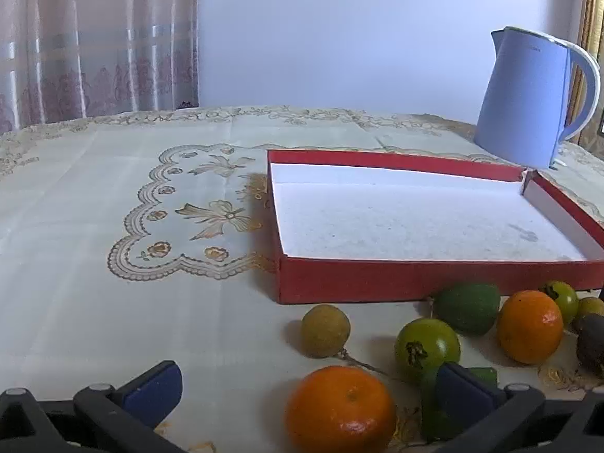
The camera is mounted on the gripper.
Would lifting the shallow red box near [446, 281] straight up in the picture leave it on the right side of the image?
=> Yes
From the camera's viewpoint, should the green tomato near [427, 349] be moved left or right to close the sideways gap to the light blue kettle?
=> Right
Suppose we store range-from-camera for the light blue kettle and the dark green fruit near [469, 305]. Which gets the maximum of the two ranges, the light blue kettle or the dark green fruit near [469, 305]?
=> The light blue kettle
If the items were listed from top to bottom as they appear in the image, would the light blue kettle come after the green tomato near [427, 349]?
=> No
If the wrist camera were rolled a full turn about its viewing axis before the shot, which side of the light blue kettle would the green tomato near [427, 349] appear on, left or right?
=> Left
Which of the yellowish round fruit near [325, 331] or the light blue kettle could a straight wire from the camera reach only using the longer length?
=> The light blue kettle
